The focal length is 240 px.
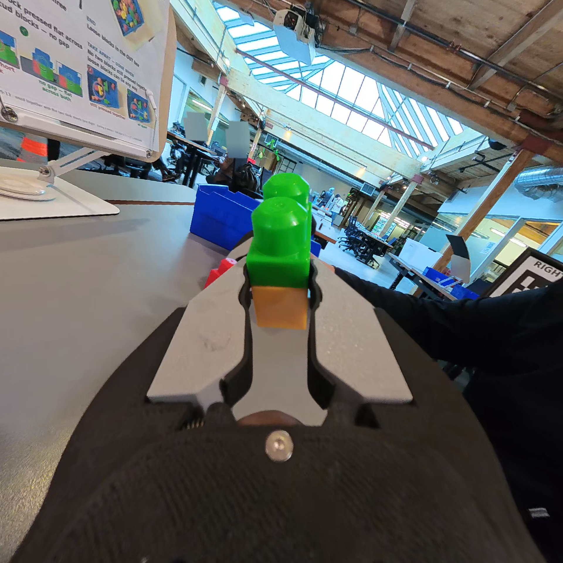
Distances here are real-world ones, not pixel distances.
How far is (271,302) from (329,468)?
92mm

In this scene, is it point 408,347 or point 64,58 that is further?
point 64,58

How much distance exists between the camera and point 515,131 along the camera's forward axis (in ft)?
11.184

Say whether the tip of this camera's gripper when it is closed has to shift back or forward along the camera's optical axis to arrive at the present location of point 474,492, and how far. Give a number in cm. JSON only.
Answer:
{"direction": "back", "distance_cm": 10.6}

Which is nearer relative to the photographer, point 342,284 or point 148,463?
point 148,463

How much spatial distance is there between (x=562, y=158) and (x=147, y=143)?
5.364 m

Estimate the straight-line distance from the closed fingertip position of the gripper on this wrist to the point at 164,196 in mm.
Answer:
663

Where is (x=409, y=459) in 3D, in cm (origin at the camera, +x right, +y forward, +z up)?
(2.6, 4.8, -3.6)

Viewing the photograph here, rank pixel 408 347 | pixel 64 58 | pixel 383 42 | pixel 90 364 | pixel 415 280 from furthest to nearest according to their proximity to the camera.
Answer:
pixel 383 42
pixel 415 280
pixel 64 58
pixel 90 364
pixel 408 347

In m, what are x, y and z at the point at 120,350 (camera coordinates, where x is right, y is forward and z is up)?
(-0.135, 0.198, -0.058)

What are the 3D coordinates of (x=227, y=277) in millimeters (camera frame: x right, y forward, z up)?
(-25, 111, 2)

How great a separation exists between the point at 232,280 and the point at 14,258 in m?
0.272

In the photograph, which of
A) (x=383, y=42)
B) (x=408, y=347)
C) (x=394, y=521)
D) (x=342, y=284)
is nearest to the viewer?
(x=394, y=521)

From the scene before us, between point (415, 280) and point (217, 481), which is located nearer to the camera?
point (217, 481)

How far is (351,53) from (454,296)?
149.75 inches

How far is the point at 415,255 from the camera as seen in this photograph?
3609 mm

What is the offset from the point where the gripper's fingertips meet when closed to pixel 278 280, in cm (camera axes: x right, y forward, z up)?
(-0.1, -3.1, -1.4)

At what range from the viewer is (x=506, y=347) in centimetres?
36.2

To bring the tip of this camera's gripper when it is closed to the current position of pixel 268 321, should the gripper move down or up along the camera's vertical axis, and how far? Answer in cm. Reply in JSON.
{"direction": "down", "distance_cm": 3.9}

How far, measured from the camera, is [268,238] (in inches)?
4.27

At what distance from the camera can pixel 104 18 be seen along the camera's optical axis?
281mm

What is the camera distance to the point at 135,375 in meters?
0.068

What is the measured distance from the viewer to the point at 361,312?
0.092m

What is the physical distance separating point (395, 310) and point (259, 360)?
0.294 meters

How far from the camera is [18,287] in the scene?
0.682ft

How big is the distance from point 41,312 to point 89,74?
0.290 metres

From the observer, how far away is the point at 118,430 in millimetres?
56
